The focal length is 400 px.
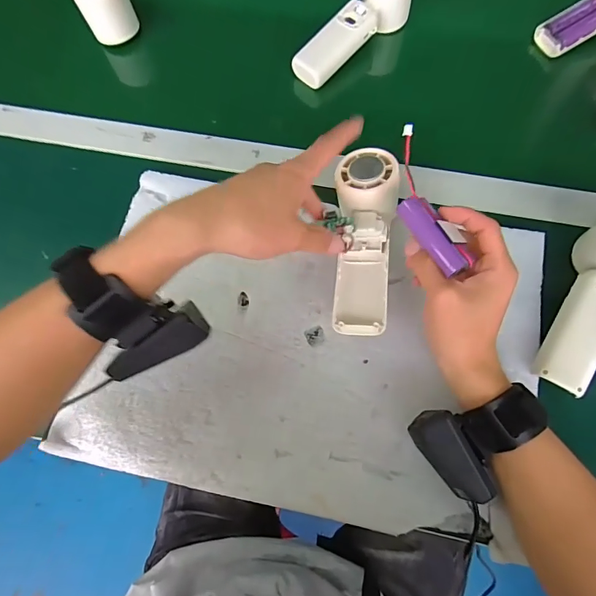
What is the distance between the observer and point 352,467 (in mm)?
315

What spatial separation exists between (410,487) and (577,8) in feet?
1.784

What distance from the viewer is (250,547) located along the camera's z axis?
46.0 centimetres

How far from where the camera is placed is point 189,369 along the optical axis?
347 millimetres

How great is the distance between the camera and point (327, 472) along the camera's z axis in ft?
1.033

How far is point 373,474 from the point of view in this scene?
12.30 inches

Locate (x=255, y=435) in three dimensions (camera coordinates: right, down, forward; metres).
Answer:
(-0.035, 0.116, 0.326)

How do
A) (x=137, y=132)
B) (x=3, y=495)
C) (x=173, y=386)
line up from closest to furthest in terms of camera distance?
1. (x=173, y=386)
2. (x=137, y=132)
3. (x=3, y=495)

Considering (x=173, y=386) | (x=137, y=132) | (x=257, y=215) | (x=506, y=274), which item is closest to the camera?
(x=257, y=215)

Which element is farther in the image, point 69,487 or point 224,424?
point 69,487

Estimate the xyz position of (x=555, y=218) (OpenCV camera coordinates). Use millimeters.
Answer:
(255, -77, 393)

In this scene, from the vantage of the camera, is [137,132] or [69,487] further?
[69,487]

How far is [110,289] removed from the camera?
225mm

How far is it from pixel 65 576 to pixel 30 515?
179 mm

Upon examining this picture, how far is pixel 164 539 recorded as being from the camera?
1.616 feet

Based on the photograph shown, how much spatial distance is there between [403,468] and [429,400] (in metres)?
0.059

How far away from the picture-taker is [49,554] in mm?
986

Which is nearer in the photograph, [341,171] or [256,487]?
[256,487]

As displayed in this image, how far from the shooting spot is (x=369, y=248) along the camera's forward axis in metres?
0.351

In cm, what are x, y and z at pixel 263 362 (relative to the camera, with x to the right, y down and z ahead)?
(-3.0, 5.8, 34.7)

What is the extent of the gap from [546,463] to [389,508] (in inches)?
4.67

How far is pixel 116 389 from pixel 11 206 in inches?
10.66

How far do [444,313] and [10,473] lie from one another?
117.6 cm
